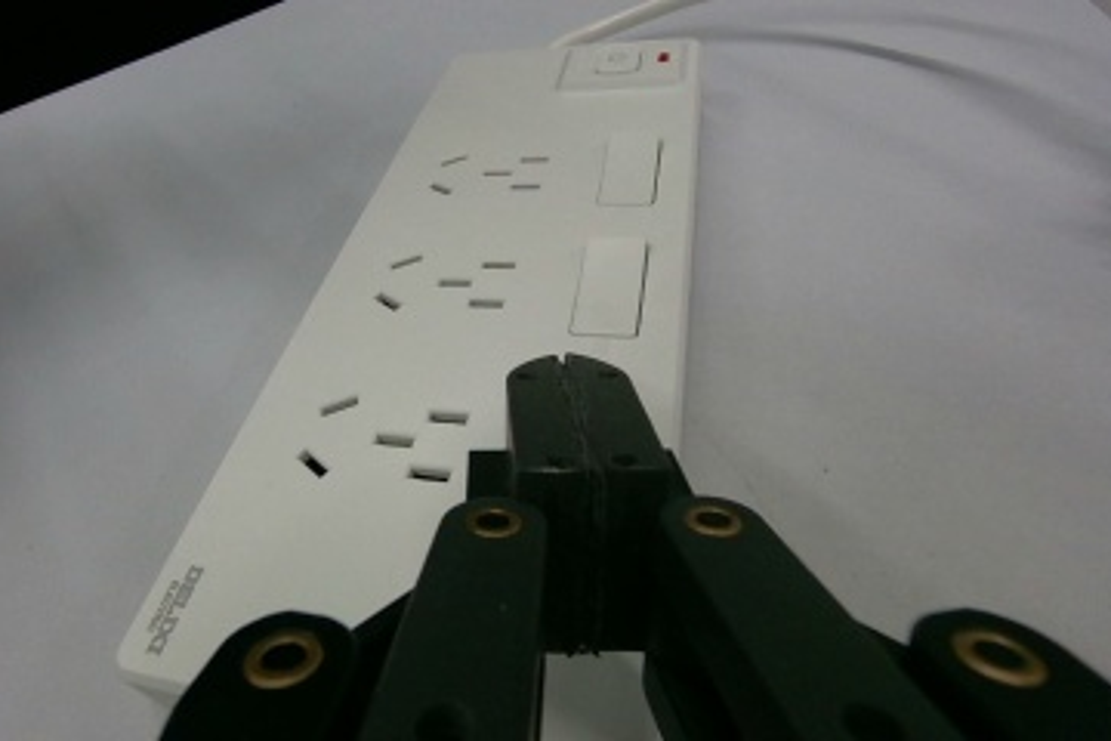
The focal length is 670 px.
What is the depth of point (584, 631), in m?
0.079
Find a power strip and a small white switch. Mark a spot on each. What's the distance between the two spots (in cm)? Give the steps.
Power strip: pixel (513, 257), depth ~ 15.6 cm
Small white switch: pixel (609, 294), depth ~ 14.1 cm
Offset across the image ~ 2.2 cm
Depth offset = 15.6 - 14.1 = 1.5 cm
Total distance = sqrt(offset across the image**2 + depth offset**2) = sqrt(2.2**2 + 1.5**2) = 2.7 cm
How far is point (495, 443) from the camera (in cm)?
11.2
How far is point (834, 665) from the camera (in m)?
0.051
